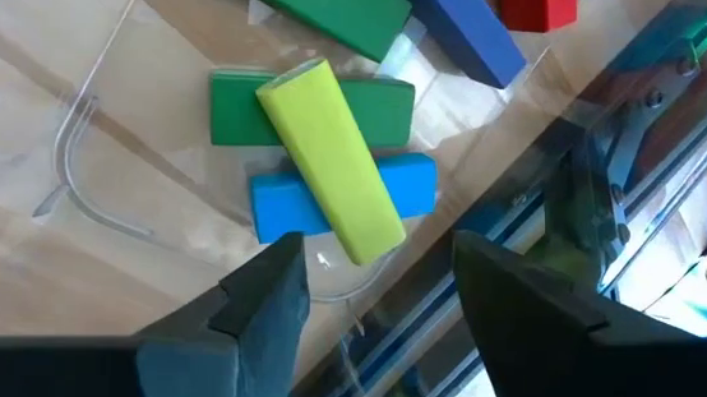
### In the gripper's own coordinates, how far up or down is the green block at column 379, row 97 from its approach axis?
1.2 inches up.

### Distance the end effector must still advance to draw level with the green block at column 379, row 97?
2.3 inches.

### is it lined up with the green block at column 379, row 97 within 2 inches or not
Yes.

